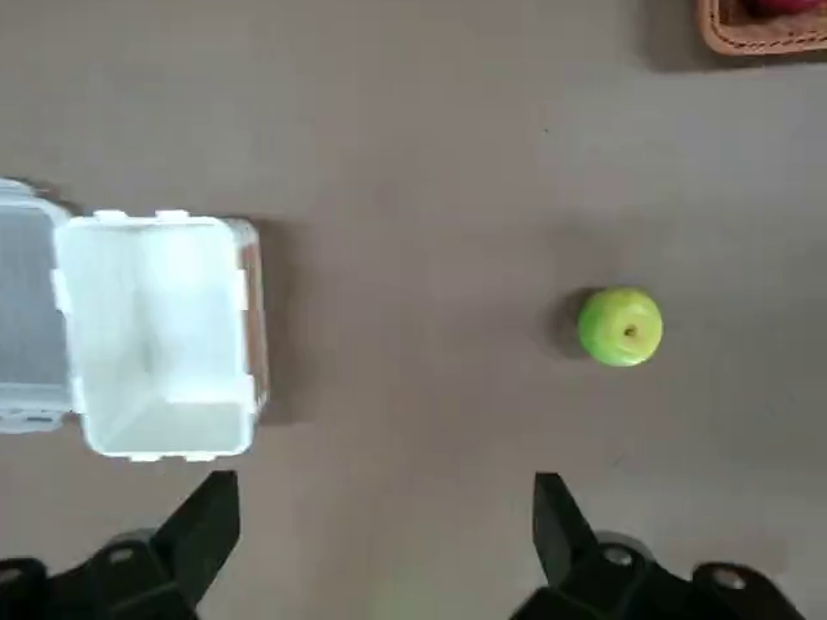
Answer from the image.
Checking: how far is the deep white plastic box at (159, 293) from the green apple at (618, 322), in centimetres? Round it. 47 cm
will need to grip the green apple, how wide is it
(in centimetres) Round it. 8 cm
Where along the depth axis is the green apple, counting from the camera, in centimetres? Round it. 50 cm
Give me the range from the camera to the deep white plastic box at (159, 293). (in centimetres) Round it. 53 cm
